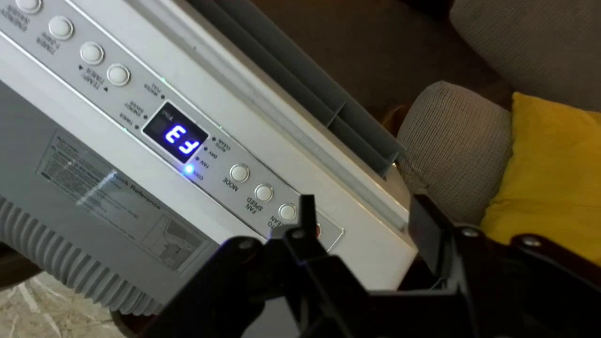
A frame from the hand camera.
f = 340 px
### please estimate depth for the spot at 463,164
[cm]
64.3 centimetres.

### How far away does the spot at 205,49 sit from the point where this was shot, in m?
0.273 metres.

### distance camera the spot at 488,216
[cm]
63.3 centimetres.

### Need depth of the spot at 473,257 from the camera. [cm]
10.5 centimetres.

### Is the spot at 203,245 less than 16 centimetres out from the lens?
No.

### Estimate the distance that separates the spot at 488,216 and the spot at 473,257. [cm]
60.5 centimetres.

